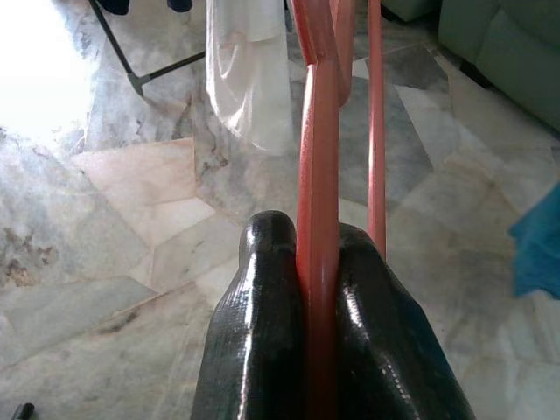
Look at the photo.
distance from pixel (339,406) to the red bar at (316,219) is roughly 3 cm
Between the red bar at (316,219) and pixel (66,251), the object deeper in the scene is pixel (66,251).
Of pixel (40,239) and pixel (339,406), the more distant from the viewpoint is pixel (40,239).
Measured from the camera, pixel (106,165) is 95 cm away.
